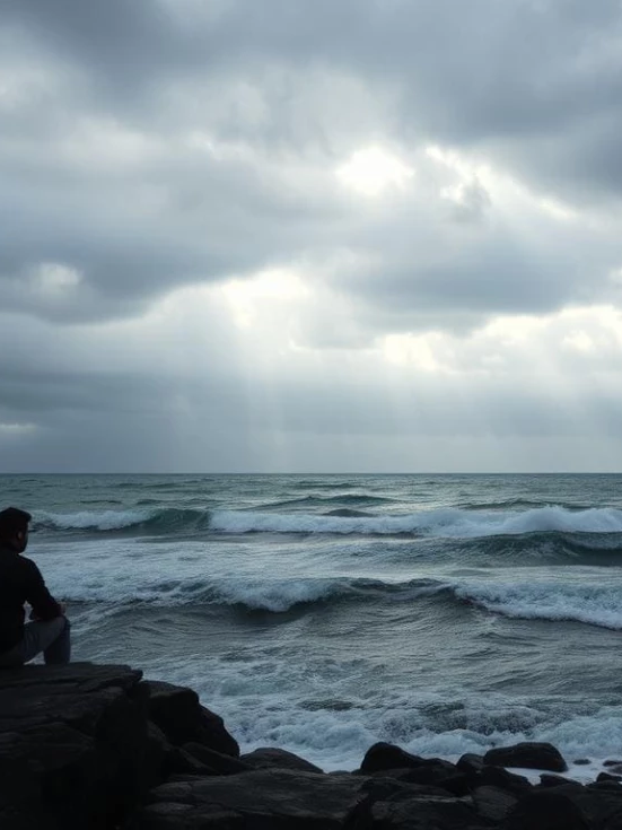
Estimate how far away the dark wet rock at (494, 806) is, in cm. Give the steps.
Edge pixels: (472, 793), (510, 812)
Real size ≈ 31.5 cm
Apparent size = √((510 − 472)² + (812 − 793)²) = 42 px
Focal length ≈ 800 px
Depth = focal length × real size / apparent size = 800 × 31.5 / 42 = 600.0 cm
